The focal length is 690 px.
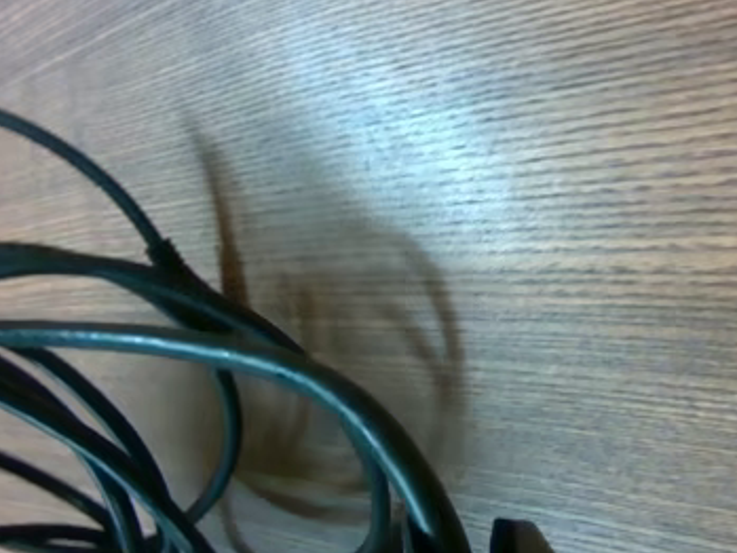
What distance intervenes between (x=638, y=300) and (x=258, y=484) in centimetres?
15.3

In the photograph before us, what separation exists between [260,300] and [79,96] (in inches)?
5.08

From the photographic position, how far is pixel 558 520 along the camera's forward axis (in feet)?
0.570

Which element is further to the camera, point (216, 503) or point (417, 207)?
point (216, 503)

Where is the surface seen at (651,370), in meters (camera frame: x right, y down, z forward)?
(0.068, 0.022, 0.155)

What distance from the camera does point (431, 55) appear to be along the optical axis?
18.9 centimetres

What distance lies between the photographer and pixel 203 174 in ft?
0.831

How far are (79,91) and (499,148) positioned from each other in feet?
0.648

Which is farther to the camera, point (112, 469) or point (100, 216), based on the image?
point (100, 216)

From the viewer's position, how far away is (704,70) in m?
0.143

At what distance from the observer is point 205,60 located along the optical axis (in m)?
0.248

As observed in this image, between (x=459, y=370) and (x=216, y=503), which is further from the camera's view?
(x=216, y=503)

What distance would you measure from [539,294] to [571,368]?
2.1 centimetres

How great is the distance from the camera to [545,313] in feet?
0.564

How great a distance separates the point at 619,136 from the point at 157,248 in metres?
0.173

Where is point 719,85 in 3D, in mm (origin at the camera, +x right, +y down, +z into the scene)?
(77, -42, 141)

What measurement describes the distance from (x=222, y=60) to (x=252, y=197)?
0.048 metres

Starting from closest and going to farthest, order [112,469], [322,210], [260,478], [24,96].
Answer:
[112,469]
[322,210]
[260,478]
[24,96]

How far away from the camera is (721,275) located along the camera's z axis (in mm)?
144

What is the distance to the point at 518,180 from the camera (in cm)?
17.4

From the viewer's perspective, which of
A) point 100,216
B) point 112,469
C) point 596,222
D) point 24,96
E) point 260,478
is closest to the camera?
point 596,222

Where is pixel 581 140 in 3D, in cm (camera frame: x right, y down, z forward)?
(5.2, -3.3, 16.3)

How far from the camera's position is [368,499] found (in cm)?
21.5
